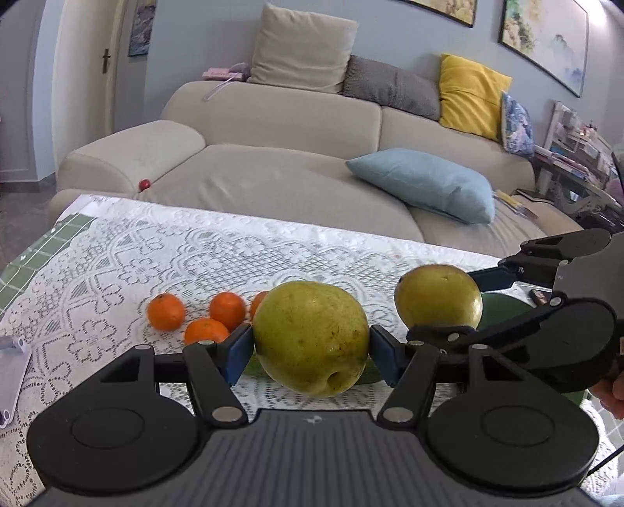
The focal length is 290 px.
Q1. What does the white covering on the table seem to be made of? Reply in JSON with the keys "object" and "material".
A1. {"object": "white table covering", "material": "lace fabric"}

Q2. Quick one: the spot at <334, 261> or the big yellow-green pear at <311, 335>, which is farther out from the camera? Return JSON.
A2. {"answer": "spot at <334, 261>"}

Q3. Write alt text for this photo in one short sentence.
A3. A black gripper holds a yellow-green fruit over a lace-covered table in a living room with a beige sofa.

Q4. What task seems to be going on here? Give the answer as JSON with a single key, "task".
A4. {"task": "picking up or moving fruit on a table using grippers"}

